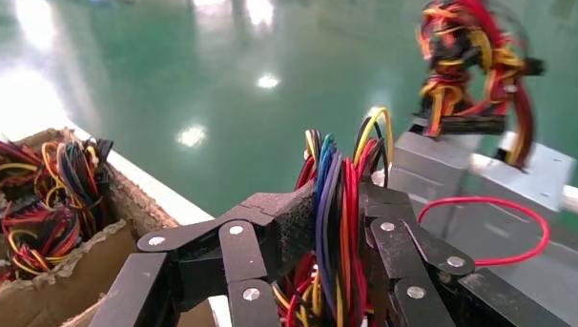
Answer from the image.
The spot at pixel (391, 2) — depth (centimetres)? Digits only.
308.2
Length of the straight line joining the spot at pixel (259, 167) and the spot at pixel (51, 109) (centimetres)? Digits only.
111.8
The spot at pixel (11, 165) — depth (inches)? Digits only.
17.1
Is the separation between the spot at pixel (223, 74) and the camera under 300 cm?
Yes.
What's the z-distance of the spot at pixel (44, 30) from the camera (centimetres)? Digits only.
273.5
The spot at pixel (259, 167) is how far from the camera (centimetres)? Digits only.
169.7
